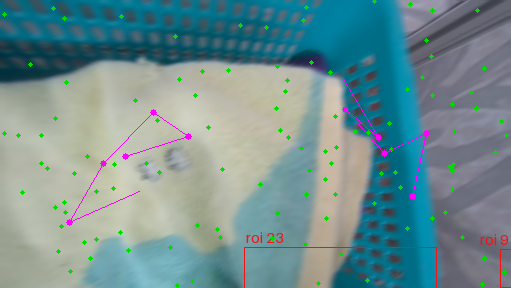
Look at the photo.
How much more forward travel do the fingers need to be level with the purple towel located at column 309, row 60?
Approximately 12.8 cm.
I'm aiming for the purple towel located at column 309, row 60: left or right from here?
Right.
